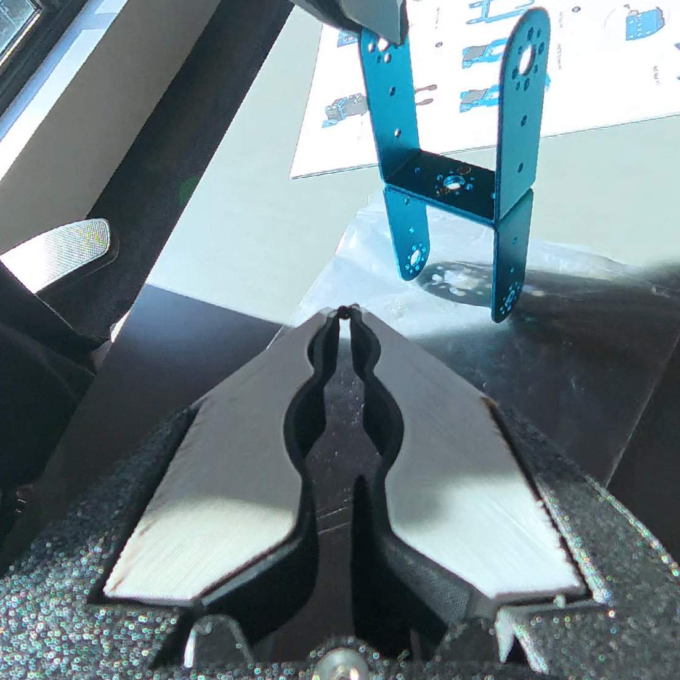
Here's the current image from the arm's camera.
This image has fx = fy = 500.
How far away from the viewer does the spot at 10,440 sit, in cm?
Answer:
32.2
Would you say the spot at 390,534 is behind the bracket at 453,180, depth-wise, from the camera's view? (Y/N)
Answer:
N
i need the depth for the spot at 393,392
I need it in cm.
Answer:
9.8
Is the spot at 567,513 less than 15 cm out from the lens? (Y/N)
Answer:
Y
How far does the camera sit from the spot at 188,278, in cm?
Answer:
32.8
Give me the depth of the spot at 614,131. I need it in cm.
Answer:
26.7
